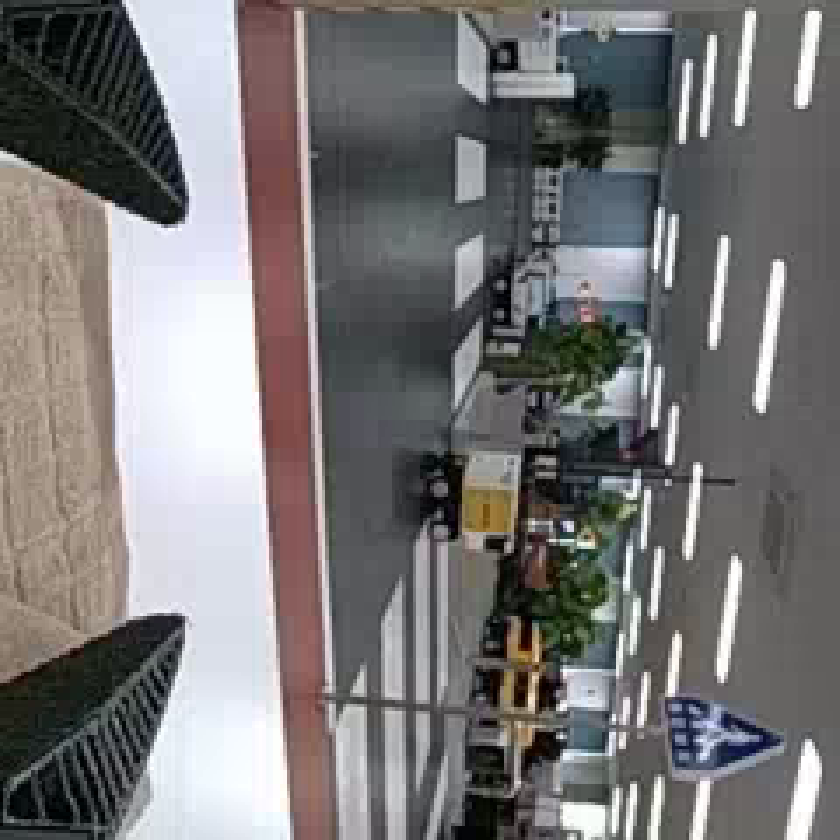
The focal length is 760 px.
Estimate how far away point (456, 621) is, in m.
7.397
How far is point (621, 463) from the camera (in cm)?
676.7
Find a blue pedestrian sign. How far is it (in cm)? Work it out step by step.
Pixel: (719, 743)
Edges: (670, 738), (782, 738)
Apparent span = 782 − 670 = 112 px
Real span ≈ 48.2 cm
Depth = focal length × real span / apparent span = 760 × 48.2 / 112 = 327.1 cm
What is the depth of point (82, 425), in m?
0.337
